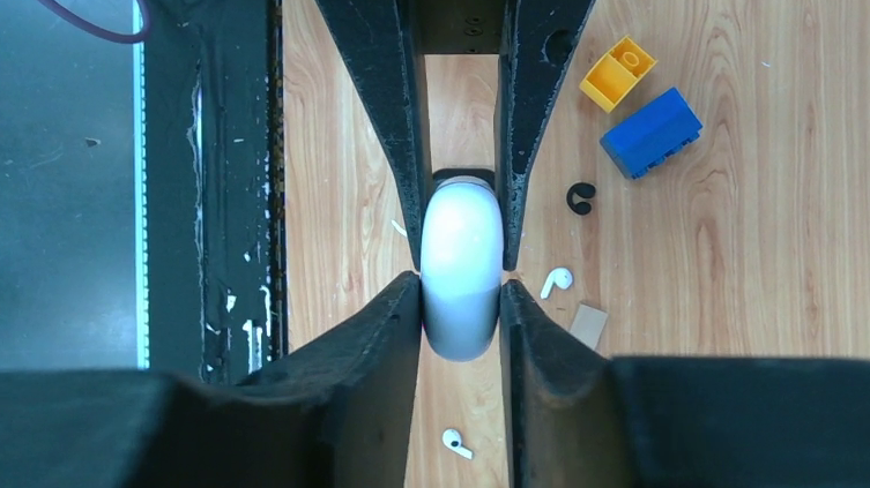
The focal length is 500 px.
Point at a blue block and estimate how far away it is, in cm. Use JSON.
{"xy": [662, 126], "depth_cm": 37.6}
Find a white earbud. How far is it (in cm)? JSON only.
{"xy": [560, 276], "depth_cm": 41.0}
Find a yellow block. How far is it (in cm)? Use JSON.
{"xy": [622, 67], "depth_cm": 36.0}
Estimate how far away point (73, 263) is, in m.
0.461
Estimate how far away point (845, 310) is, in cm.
39.4
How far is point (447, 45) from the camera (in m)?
0.172
